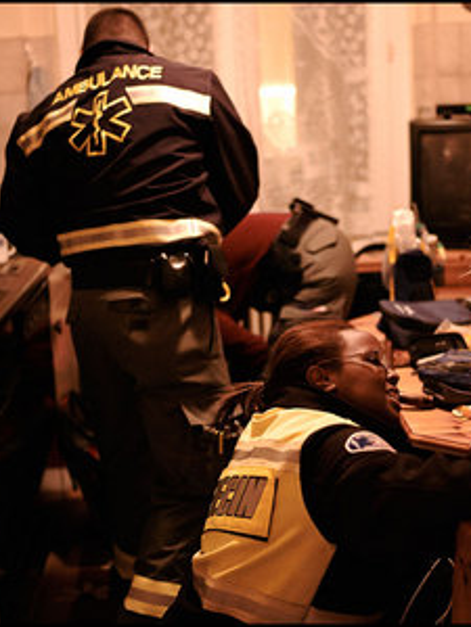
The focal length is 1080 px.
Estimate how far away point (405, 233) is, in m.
3.549
